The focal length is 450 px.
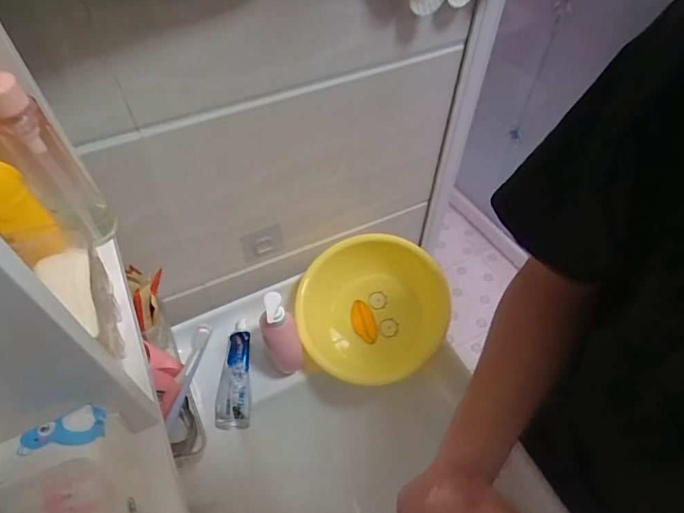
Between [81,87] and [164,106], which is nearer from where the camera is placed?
[81,87]

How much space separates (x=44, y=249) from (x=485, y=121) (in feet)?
4.286

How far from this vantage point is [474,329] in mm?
1545

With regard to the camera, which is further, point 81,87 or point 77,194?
point 81,87

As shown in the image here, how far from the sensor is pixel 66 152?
35.0 centimetres

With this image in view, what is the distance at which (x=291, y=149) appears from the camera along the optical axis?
599mm

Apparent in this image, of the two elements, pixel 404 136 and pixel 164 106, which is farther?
pixel 404 136

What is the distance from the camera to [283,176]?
0.627 m

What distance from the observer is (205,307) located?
2.475 feet

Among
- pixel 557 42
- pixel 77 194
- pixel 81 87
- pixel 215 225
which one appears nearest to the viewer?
pixel 77 194

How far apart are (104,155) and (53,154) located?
15.7 cm

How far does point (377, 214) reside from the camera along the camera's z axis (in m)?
0.789

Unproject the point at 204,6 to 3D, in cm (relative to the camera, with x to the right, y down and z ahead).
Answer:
(-12.6, -22.8, 41.5)

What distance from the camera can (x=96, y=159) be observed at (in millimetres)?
492

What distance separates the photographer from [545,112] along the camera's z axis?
54.86 inches

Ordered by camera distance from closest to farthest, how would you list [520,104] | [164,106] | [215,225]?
[164,106] → [215,225] → [520,104]

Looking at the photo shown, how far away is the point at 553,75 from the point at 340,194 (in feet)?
3.052

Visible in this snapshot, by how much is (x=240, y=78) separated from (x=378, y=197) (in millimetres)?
327

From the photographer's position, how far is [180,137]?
0.513 m

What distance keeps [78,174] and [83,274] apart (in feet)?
0.345

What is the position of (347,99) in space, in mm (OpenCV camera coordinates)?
(7, -200, 581)

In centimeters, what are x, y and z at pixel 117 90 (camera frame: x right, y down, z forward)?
(-22.0, -16.3, 44.5)

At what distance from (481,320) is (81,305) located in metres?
1.416
